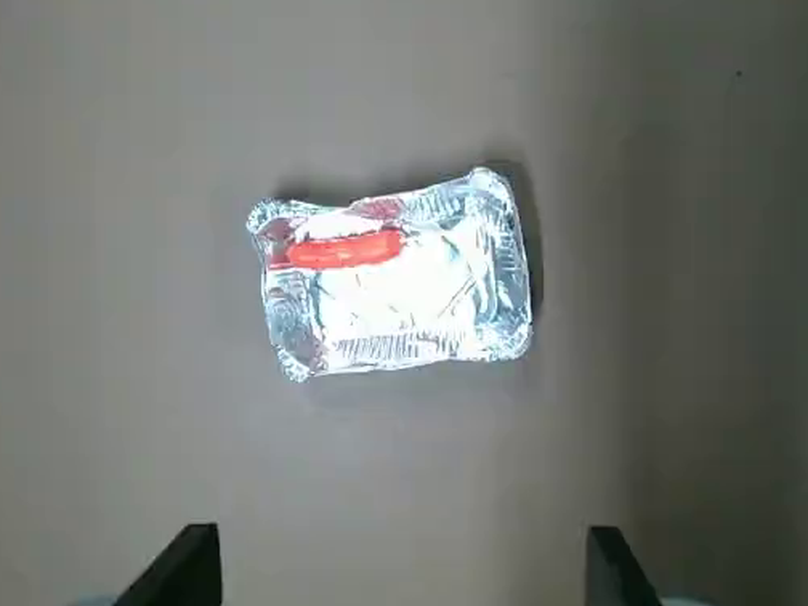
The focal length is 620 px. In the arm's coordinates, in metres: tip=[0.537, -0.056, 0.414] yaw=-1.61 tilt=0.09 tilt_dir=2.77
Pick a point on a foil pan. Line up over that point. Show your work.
Foil pan: pixel (411, 278)
Where the gripper would land: (452, 296)
Offset right in the picture ~ -0.035 m
Offset up in the picture ~ 0.015 m
Picture right, in the arm's axes = (cos(yaw), sin(yaw)) = (cos(-1.61), sin(-1.61)) = (-0.039, -0.999)
Picture up, in the arm's axes = (-sin(yaw), cos(yaw)) = (0.999, -0.039)
Move = offset right * picture right + offset up * picture up = -0.035 * (-0.039, -0.999) + 0.015 * (0.999, -0.039) = (0.016, 0.034) m
Goal = tip + move = (0.537, -0.056) + (0.016, 0.034) = (0.553, -0.022) m
Distance to move = sqrt(0.016**2 + 0.034**2) = 0.038 m
Lined up before the move (within 0.02 m)? 0.038 >= 0.02, so no
